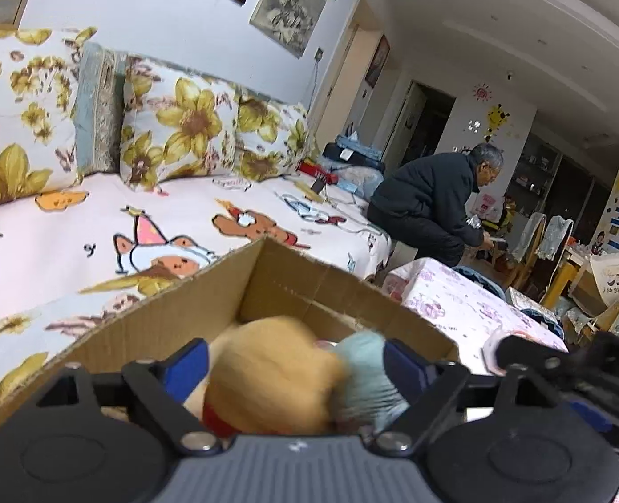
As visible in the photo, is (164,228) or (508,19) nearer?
(164,228)

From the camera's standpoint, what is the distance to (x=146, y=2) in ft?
2.158

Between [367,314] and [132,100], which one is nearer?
[367,314]

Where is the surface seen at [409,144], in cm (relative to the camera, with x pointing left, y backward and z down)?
(-121.0, -377.7, -130.2)

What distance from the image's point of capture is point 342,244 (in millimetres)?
903

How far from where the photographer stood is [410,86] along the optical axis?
3.316 metres

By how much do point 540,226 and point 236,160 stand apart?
197.0 cm

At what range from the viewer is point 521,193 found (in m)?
3.437

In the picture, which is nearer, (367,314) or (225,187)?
(367,314)

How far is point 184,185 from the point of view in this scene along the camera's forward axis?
801 mm

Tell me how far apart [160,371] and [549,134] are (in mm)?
4441

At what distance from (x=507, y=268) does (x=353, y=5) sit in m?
2.784

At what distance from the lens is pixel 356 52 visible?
91.40 inches

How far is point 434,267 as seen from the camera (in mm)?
802

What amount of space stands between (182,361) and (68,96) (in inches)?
25.49

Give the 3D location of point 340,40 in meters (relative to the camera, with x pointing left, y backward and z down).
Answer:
(-0.199, -1.750, -1.298)

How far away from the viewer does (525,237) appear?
6.772ft

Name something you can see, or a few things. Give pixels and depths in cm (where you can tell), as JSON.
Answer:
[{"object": "blurred yellow plush toy", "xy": [272, 376]}, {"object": "open cardboard box", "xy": [156, 314], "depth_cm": 15.7}]
